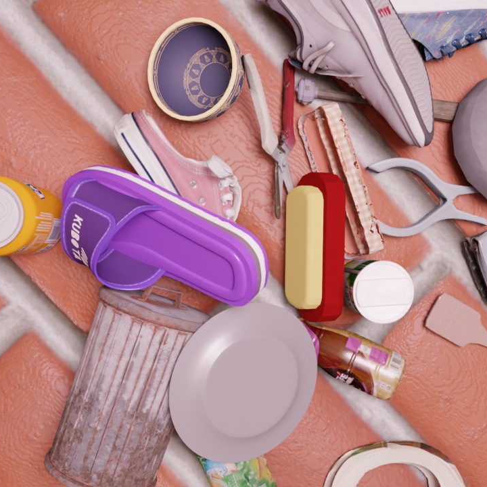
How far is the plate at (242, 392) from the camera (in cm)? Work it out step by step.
Edge pixels: (244, 305), (244, 461)
Actual span across the view ~ 16.9 cm
Apparent span = 461 - 305 = 156 px
Focal length ~ 620 px
Distance from the camera = focal length * actual span / apparent span = 620 * 16.9 / 156 = 67.2 cm
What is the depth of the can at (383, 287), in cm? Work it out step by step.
Edge pixels: (344, 291), (414, 291)
Actual span across the view ~ 8.0 cm
Apparent span = 414 - 344 = 70 px
Distance from the camera = focal length * actual span / apparent span = 620 * 8.0 / 70 = 70.9 cm
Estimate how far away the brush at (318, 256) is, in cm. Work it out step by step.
Edge pixels: (316, 172), (314, 321)
Actual span across the view ~ 17.2 cm
Apparent span = sqrt((316 - 314)**2 + (321 - 172)**2) = 149 px
Distance from the camera = focal length * actual span / apparent span = 620 * 17.2 / 149 = 71.6 cm
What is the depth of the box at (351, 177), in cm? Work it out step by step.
Edge pixels: (315, 108), (365, 254)
Actual span across the view ~ 18.4 cm
Apparent span = sqrt((365 - 315)**2 + (254 - 108)**2) = 154 px
Distance from the camera = focal length * actual span / apparent span = 620 * 18.4 / 154 = 74.1 cm
